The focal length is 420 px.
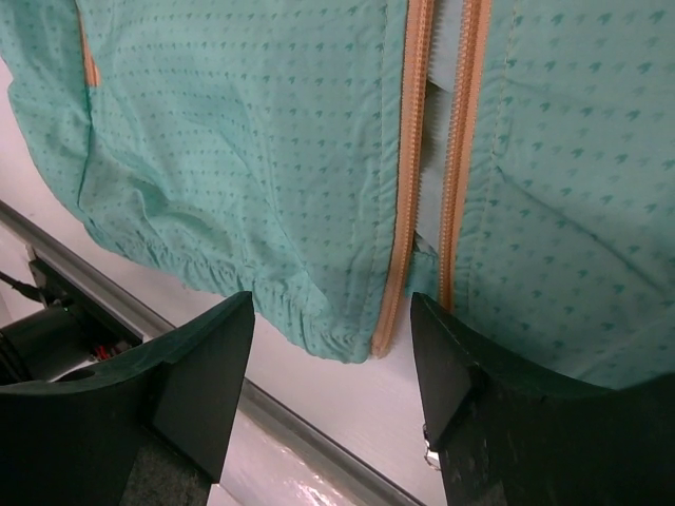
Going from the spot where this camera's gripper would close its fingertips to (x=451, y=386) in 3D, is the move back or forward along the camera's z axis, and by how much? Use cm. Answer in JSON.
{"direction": "back", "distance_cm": 5.8}

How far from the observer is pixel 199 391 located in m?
0.098

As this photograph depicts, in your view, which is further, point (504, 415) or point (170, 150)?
point (170, 150)

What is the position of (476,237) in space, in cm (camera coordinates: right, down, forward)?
(4.1, -0.5, 12.2)

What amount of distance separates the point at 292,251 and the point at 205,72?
75 mm

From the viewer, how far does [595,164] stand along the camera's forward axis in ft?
0.321

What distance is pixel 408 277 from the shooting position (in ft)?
0.486

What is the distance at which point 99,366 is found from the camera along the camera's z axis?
84 millimetres

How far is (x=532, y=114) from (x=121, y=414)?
4.29 inches

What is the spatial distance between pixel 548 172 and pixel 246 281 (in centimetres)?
13.6

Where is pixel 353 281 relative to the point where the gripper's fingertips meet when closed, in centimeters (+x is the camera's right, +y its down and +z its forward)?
(1.2, -0.9, 0.2)

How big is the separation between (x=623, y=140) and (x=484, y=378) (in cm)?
6.5

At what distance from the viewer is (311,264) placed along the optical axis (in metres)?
0.154

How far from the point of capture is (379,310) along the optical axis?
0.154 m

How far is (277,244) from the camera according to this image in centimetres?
17.4

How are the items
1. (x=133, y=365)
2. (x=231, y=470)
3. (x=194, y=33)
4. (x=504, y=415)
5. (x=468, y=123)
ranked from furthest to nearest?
(x=231, y=470) > (x=194, y=33) > (x=468, y=123) > (x=133, y=365) > (x=504, y=415)

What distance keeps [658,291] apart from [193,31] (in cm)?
16.7

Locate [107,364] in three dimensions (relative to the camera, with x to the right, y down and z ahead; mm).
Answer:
(-48, 23, 87)

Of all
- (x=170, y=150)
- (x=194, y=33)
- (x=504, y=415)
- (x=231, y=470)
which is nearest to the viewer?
(x=504, y=415)

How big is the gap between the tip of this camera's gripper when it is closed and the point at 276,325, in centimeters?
5.0

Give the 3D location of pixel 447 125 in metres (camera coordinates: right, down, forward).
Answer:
(0.032, -0.038, 0.121)

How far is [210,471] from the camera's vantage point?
0.105 meters

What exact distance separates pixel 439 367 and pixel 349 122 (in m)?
0.077

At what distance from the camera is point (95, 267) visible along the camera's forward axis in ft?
1.175

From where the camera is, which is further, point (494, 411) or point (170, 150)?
point (170, 150)

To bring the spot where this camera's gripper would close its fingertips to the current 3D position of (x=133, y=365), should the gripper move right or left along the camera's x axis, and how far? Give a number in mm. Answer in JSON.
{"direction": "left", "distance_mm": 35}
